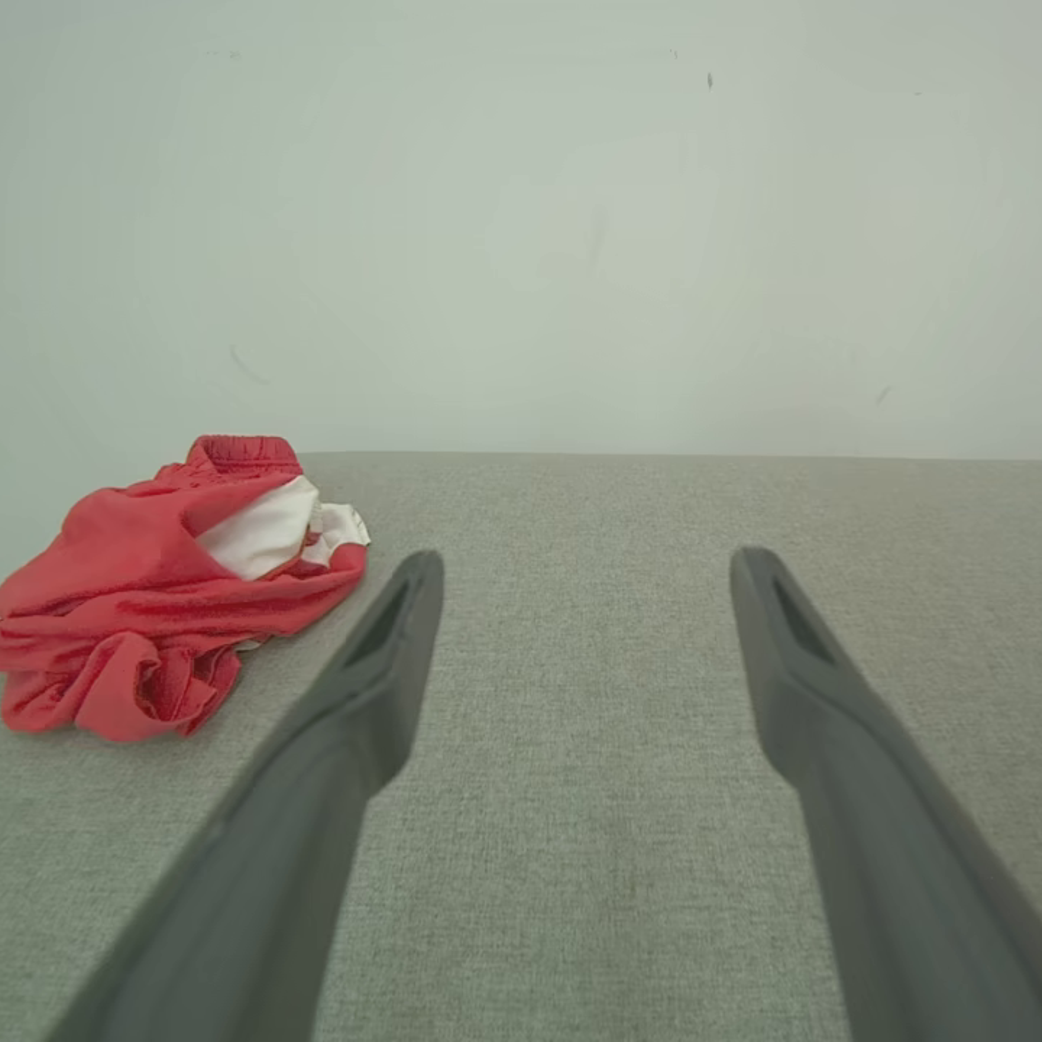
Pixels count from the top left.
Measured side to side, is the garment at (201,559) larger than 80 mm? Yes
